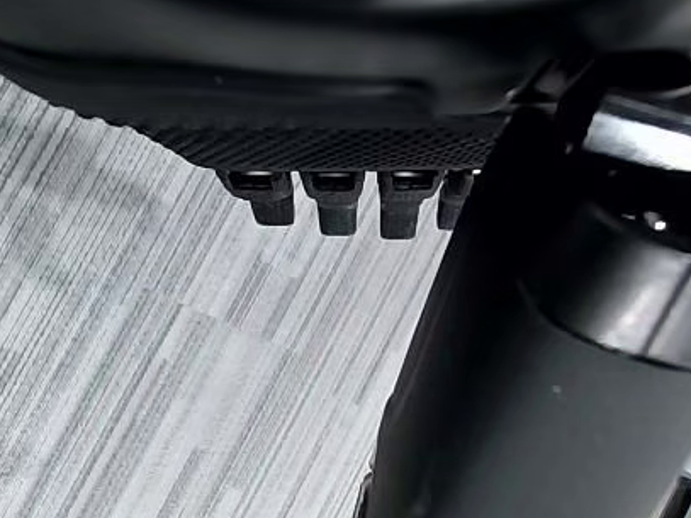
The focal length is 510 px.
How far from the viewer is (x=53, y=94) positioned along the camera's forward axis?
6.9 cm

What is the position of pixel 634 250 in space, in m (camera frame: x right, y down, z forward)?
(0.031, -0.001, 0.053)

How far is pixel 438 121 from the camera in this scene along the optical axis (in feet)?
0.249

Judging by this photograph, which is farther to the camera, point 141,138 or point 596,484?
point 141,138

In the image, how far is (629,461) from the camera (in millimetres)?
68

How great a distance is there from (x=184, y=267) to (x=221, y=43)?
2.423 feet

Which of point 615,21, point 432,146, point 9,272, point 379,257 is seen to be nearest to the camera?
point 615,21

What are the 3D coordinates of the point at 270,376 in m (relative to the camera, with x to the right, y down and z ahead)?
(-0.133, 0.211, 0.925)

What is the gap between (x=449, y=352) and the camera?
7.4cm

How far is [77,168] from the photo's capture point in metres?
0.650

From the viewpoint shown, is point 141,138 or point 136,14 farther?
point 141,138

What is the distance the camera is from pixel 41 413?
706 mm

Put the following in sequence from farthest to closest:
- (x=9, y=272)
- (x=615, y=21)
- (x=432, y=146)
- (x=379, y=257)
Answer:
(x=379, y=257) > (x=9, y=272) > (x=432, y=146) > (x=615, y=21)

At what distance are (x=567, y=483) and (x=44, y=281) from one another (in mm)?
718

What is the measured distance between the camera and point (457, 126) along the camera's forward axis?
0.082 meters

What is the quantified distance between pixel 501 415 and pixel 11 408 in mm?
782

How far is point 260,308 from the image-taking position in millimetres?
863

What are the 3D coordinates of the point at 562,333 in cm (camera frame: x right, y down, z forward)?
(2.6, 0.9, 6.0)

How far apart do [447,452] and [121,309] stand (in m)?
0.726

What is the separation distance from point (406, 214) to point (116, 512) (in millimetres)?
842

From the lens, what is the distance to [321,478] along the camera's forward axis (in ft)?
3.663

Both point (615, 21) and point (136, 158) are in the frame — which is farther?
point (136, 158)

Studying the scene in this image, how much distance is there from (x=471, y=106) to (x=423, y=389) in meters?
0.044
